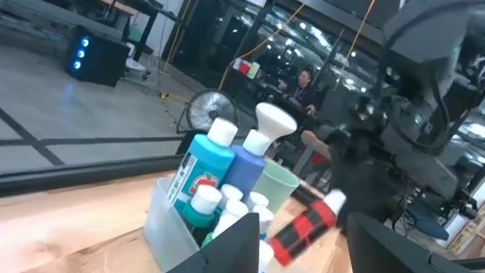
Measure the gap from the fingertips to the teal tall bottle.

About 238 mm straight-line.

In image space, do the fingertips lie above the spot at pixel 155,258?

Yes.

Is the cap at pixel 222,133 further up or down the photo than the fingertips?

The cap at pixel 222,133 is further up in the photo.

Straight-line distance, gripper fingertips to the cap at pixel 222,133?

Close to 245 mm.

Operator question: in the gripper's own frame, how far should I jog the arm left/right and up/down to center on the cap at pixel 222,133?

It's 74 mm left and 21 mm down.

